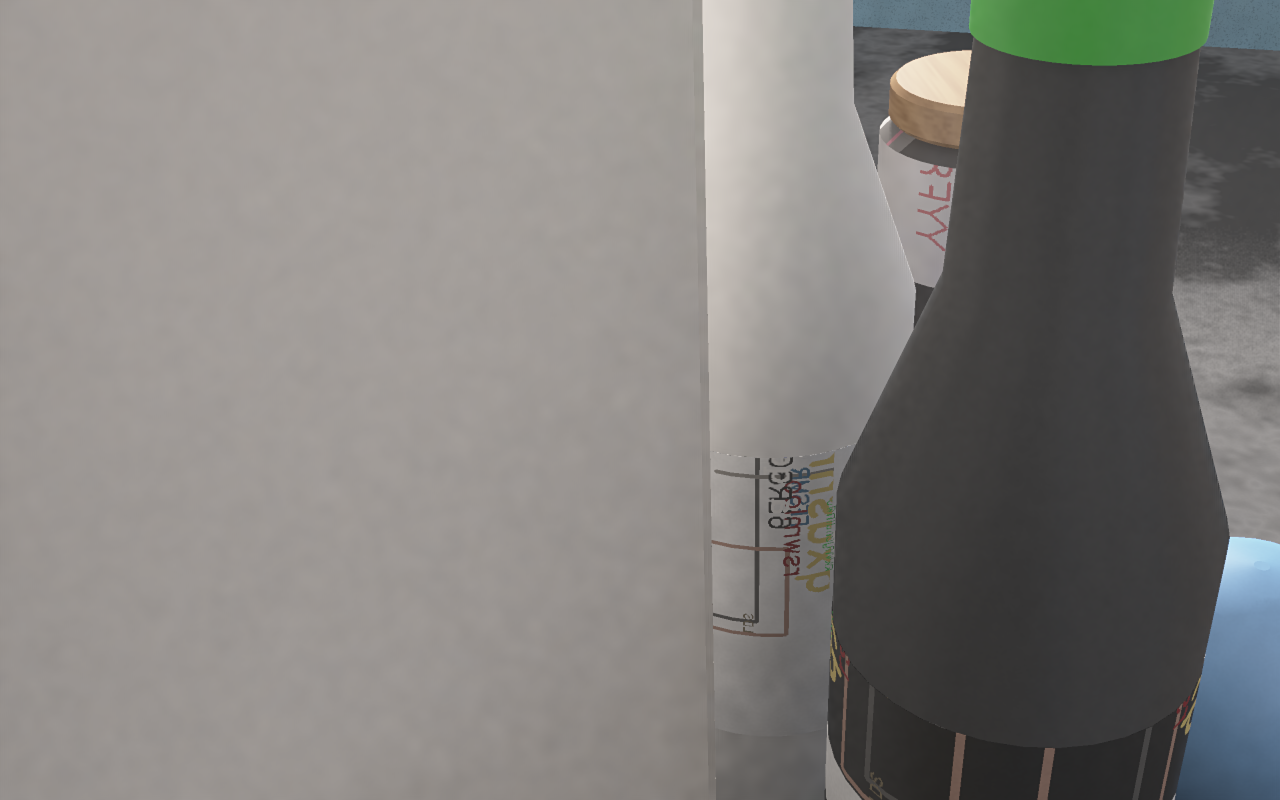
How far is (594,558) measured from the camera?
217mm

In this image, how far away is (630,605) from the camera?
22.6cm

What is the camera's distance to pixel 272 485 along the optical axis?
17.8 cm

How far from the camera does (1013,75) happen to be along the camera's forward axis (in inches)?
7.07

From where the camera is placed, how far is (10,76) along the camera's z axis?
0.463 ft

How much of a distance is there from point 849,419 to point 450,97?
13.3cm

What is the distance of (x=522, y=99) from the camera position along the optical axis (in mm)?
176

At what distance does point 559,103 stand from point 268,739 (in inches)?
3.73

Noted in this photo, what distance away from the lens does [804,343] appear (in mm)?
268

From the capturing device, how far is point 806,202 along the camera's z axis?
0.865 feet

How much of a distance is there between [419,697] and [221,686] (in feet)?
0.104

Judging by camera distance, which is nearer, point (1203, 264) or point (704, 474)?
point (704, 474)

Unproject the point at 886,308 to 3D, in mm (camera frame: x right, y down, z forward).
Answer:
(48, -18, 276)

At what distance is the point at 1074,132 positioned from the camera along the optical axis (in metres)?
0.178

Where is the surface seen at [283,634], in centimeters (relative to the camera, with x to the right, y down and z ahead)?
(-4.7, 3.1, 18.9)

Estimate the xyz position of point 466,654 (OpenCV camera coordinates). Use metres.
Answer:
(-0.026, 0.038, 0.210)

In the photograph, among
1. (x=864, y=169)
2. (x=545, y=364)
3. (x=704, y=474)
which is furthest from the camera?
(x=864, y=169)

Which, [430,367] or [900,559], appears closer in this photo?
[430,367]

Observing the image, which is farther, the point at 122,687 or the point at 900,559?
the point at 900,559

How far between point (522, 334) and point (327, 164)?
38 millimetres

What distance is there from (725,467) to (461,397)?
0.340 ft

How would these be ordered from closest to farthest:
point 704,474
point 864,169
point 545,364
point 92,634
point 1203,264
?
1. point 92,634
2. point 545,364
3. point 704,474
4. point 864,169
5. point 1203,264

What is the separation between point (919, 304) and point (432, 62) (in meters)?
0.364
